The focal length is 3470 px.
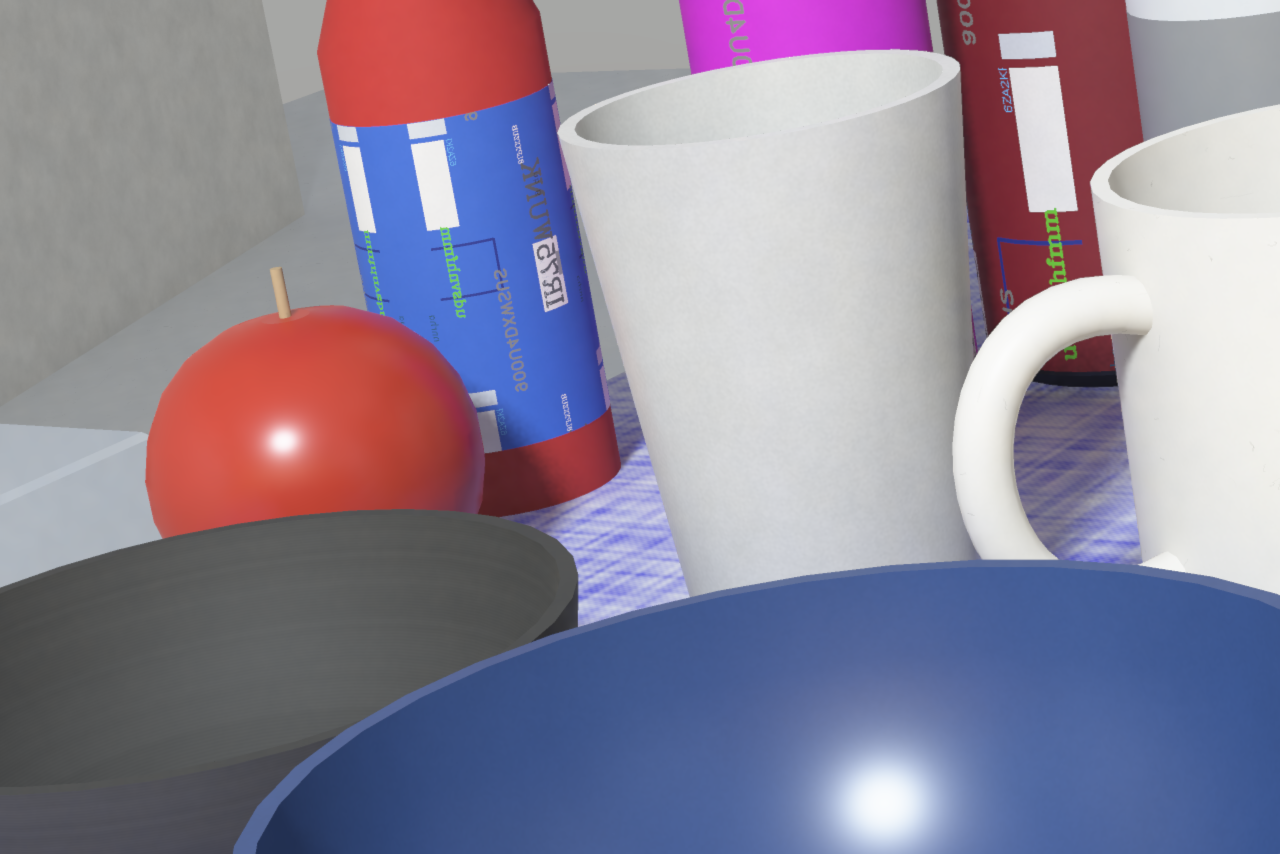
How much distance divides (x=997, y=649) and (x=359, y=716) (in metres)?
0.159

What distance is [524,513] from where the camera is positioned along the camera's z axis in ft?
2.513

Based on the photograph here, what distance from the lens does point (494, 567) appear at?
0.604m

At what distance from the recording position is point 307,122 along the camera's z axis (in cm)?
659.6

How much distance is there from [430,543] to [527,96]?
0.538 ft

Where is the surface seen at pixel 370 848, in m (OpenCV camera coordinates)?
(-0.036, 0.057, 0.470)

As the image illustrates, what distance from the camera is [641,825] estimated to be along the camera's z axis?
498 mm

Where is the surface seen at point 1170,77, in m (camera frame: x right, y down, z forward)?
(0.104, -0.068, 0.679)

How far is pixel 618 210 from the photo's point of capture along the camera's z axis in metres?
0.588

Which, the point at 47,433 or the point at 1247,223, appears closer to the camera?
the point at 1247,223

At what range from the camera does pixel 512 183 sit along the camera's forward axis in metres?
0.750

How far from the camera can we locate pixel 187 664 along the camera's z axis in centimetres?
62.6

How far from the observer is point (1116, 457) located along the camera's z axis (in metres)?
0.732

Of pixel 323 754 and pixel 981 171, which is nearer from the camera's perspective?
pixel 323 754

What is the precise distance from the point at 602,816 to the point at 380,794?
0.038m

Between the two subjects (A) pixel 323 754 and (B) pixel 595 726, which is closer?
(A) pixel 323 754

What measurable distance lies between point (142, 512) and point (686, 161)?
1.374m
